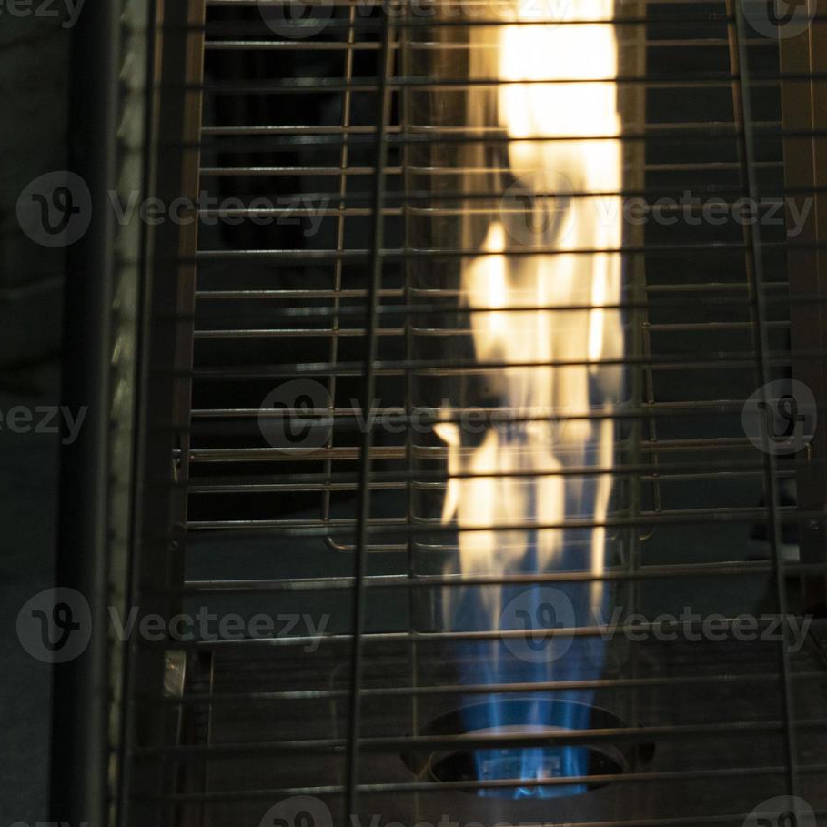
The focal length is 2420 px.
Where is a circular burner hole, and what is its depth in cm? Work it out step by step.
Position in the image: (519, 750)
Edges: (401, 758), (653, 748)
Size in the image = √((653 − 401)² + (758 − 748)²) = 252 px
True size ≈ 13.0 cm
Depth = focal length × true size ÷ size in the image = 2420 × 13.0 ÷ 252 = 124.8 cm
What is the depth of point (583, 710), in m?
1.269
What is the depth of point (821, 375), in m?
1.294
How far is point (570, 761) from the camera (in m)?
1.255
